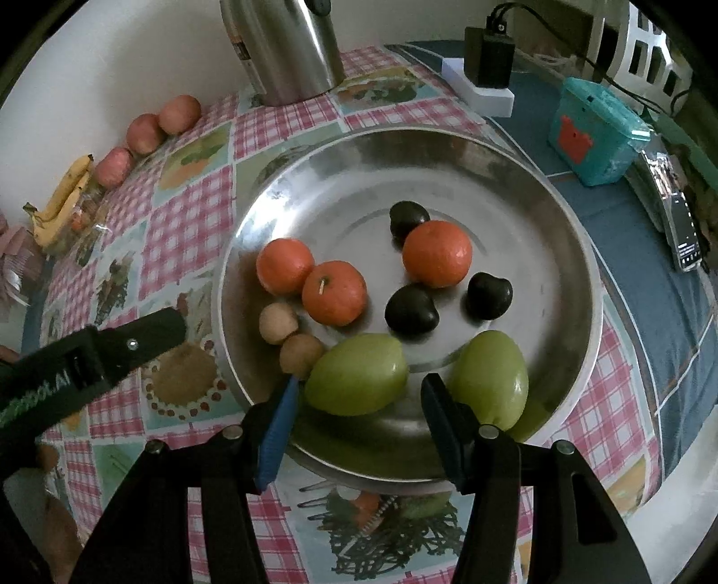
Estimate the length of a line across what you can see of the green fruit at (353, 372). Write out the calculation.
Real size: about 3.6 cm
Endpoints: (344, 340), (365, 413)
Size in the image = sqrt((365 - 344)^2 + (413 - 340)^2) = 76 px
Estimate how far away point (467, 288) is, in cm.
15.6
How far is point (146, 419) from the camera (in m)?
0.162
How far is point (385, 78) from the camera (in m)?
0.252
